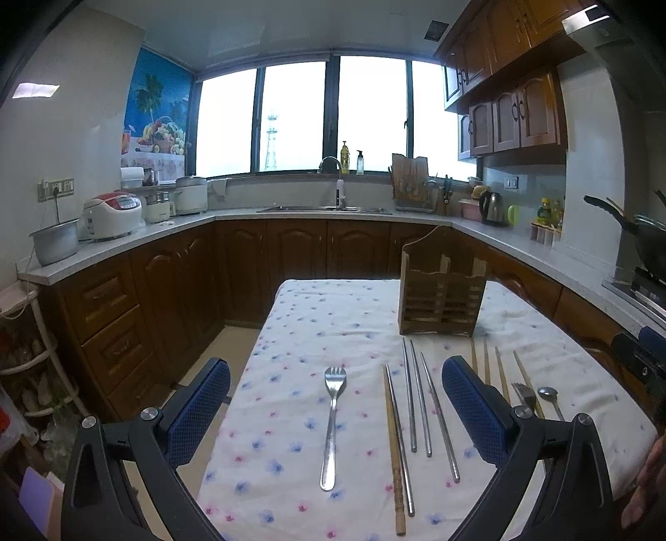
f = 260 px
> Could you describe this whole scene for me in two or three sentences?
This is a kitchen with dark wooden cabinets, a light countertop running around the walls and a row of bright windows. In the foreground, a table with a patterned white cloth holds utensils and a slatted wooden holder. Two dark gripper arms with blue pads reach in from the bottom of the view.
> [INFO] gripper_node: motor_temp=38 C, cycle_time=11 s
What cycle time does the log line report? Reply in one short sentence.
The log line reports a cycle time of 11 s.
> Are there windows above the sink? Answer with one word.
Yes
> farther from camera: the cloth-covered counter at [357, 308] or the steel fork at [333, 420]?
cloth-covered counter
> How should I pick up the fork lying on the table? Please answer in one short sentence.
Grip it by the middle of its handle and keep the tines pointing away from you.
